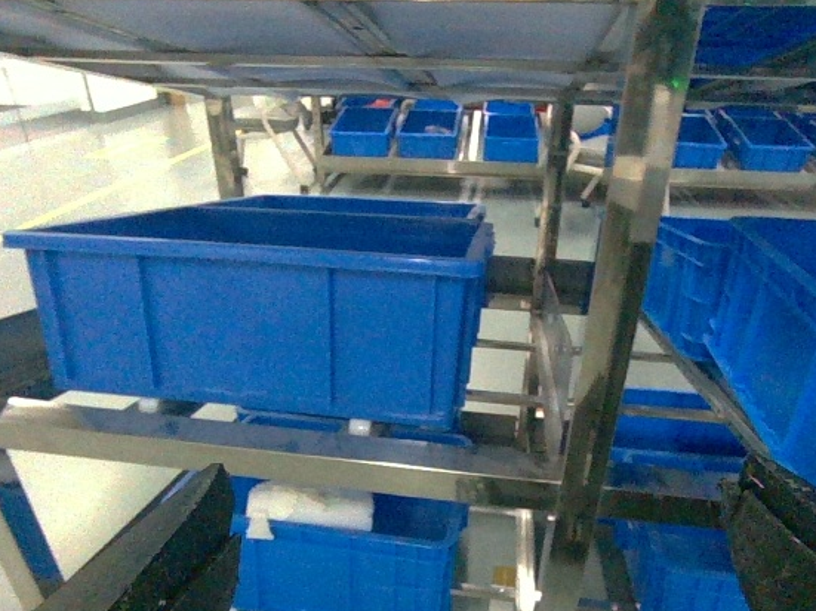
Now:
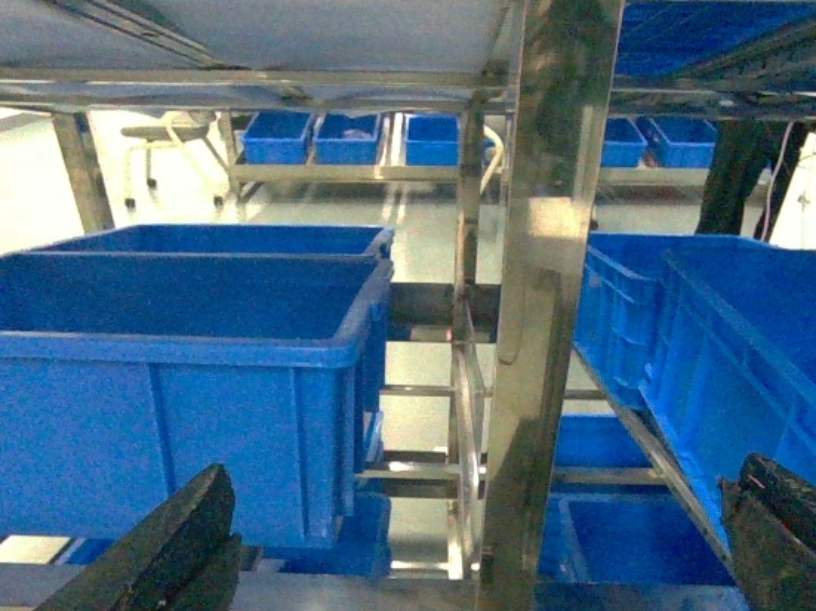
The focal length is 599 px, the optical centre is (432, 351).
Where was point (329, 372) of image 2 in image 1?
[461, 281]
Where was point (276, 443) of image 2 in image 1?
[414, 336]
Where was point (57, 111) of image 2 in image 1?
[211, 95]
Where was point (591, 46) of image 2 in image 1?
[677, 41]
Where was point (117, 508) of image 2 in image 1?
[288, 384]
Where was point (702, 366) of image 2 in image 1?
[757, 308]
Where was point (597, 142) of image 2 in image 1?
[679, 100]
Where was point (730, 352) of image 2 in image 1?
[780, 291]
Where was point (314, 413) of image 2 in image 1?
[446, 315]
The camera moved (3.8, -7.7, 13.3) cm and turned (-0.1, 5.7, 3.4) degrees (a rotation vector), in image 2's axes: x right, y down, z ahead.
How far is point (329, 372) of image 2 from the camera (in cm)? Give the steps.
Same point in image 1: (461, 281)
Lens distortion: small
With the camera's turn undone = (461, 281) rotated by (0.1, -5.7, -3.4) degrees = (397, 280)
Parallax in y = 280 - 372 = -92 px
Pixels from centre = 280 - 351 = -71 px
Depth = (focal length × move down - pixels from centre × move ahead) / parallax = (599 × (-7.7) - (-71) × 13.3) / (-92) = (-4612.3 - (-944.3)) / (-92) = -3668 / (-92) = 39.9 cm
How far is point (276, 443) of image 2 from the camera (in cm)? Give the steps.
Same point in image 1: (414, 336)
Lens distortion: small
With the camera's turn undone = (414, 336) rotated by (0.1, -5.7, -3.4) degrees = (353, 338)
Parallax in y = 338 - 443 = -105 px
Pixels from centre = 338 - 351 = -13 px
Depth = (focal length × move down - pixels from centre × move ahead) / parallax = (599 × (-7.7) - (-13) × 13.3) / (-105) = (-4612.3 - (-172.9)) / (-105) = -4439.4 / (-105) = 42.3 cm
